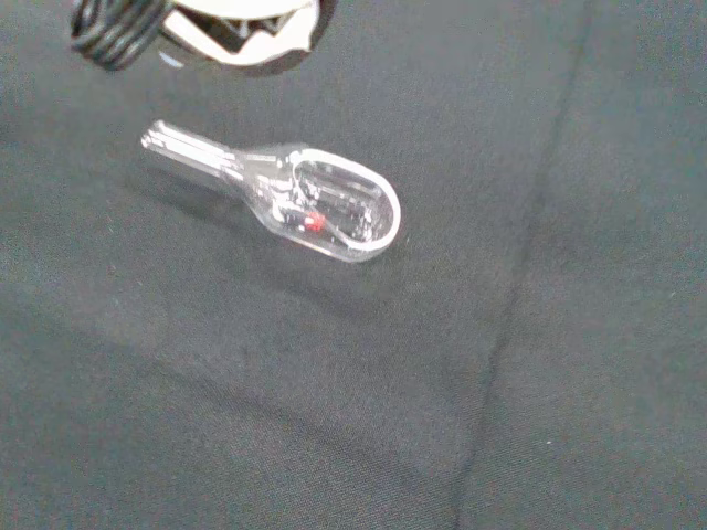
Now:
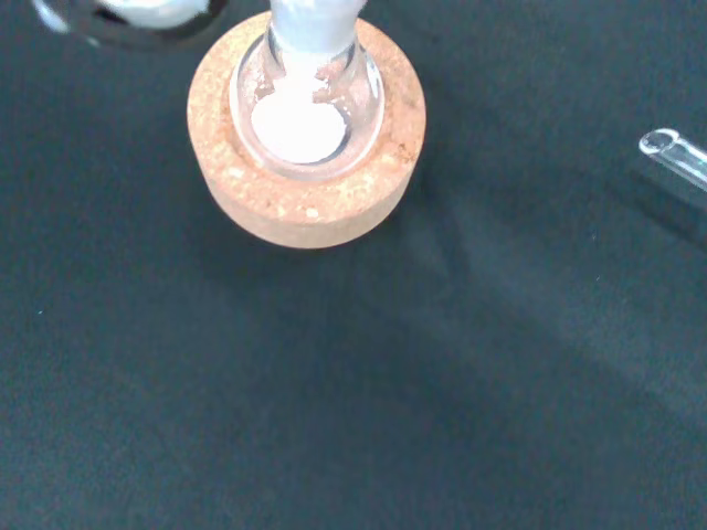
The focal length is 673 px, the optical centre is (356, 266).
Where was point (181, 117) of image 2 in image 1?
out of view
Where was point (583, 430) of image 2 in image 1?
[89, 411]
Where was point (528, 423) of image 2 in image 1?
[28, 416]
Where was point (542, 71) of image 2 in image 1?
[63, 91]
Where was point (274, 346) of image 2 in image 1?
out of view
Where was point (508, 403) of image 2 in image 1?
[7, 400]
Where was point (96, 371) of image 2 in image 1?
out of view
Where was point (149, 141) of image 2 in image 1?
out of view
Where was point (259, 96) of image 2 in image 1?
out of view
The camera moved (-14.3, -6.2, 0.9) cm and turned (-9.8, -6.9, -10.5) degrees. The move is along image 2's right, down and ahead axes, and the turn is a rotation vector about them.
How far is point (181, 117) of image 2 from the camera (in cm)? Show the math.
Match in image 1: out of view, so can't triangulate
Depth ≈ 25.0 cm
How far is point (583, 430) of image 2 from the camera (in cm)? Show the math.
Match in image 1: (89, 411)
Lens distortion: small
Corrected for the turn = (89, 411) rotated by (9.8, 6.9, 10.5) degrees = (172, 250)
Shift in x = 172 − 583 = -411 px
Pixels from centre = 172 − 356 = -184 px
Depth = (focal length × move right − pixels from centre × move ahead) / shift = (673 × (-14.3) − (-184) × 0.9) / (-411) = (-9623.9 − (-165.6)) / (-411) = -9458.3 / (-411) = 23.0 cm
